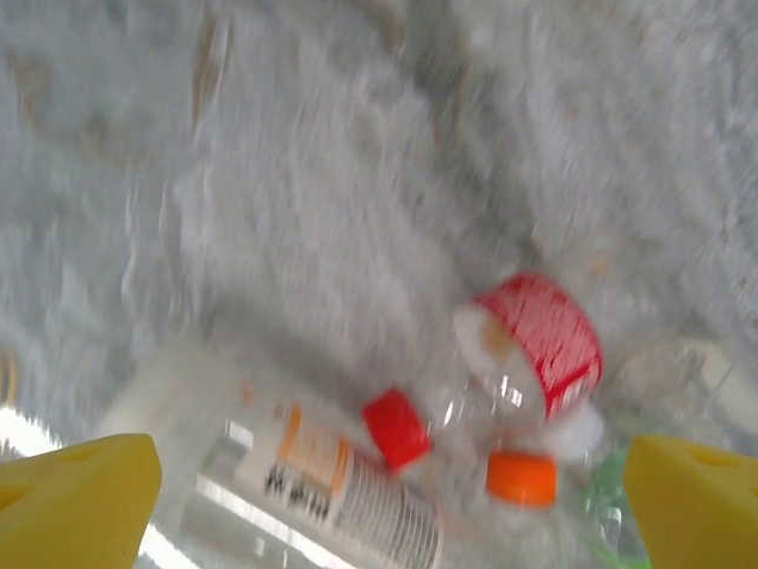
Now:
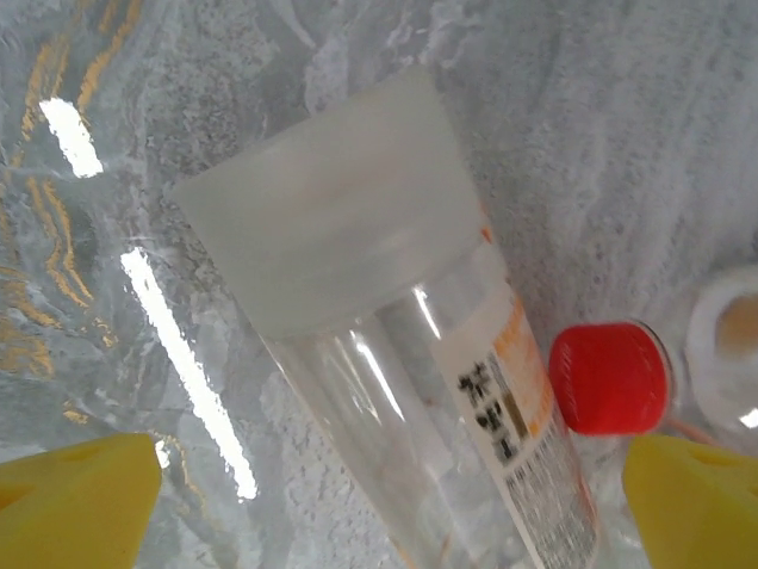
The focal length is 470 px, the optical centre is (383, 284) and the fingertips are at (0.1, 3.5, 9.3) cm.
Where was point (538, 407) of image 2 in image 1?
[335, 469]
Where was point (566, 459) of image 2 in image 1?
[383, 488]
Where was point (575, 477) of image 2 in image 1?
[397, 496]
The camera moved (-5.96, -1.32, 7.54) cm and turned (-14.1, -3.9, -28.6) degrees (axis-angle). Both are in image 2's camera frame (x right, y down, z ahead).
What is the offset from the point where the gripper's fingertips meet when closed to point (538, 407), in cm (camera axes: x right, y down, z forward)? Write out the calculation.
Match in image 1: (335, 469)
Lens distortion: small
Corrected for the turn = (335, 469) rotated by (14.1, 3.9, 28.6) degrees = (318, 314)
Shift in x = 318 - 538 = -220 px
Pixels from centre = 318 - 383 = -65 px
Depth = (focal length * move right - pixels from centre * move ahead) / shift = (470 * (-5.96) - (-65) * 7.54) / (-220) = (-2801.2 - (-490.1)) / (-220) = -2311.1 / (-220) = 10.5 cm
Right of the camera = (x - centre x) * depth / focal length = (538 - 383) * 10.5 / 470 = 3.5 cm
Down from the camera = (y - centre y) * depth / focal length = (407 - 284) * 10.5 / 470 = 2.7 cm
From the fingertips = (right, down, depth) - fingertips = (3.5, 2.7, 10.5) - (0.1, 3.5, 9.3) = (3.4, -0.8, 1.2) cm
Between the fingers? maybe
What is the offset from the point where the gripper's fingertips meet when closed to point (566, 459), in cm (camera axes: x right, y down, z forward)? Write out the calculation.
Match in image 1: (383, 488)
Lens distortion: small
Corrected for the turn = (383, 488) rotated by (14.1, 3.9, 28.6) degrees = (349, 350)
Shift in x = 349 - 566 = -217 px
Pixels from centre = 349 - 383 = -34 px
Depth = (focal length * move right - pixels from centre * move ahead) / shift = (470 * (-5.96) - (-34) * 7.54) / (-217) = (-2801.2 - (-256.36)) / (-217) = -2544.84 / (-217) = 11.7 cm
Right of the camera = (x - centre x) * depth / focal length = (566 - 383) * 11.7 / 470 = 4.6 cm
Down from the camera = (y - centre y) * depth / focal length = (459 - 284) * 11.7 / 470 = 4.4 cm
From the fingertips = (right, down, depth) - fingertips = (4.6, 4.4, 11.7) - (0.1, 3.5, 9.3) = (4.5, 0.9, 2.4) cm
Between the fingers? no
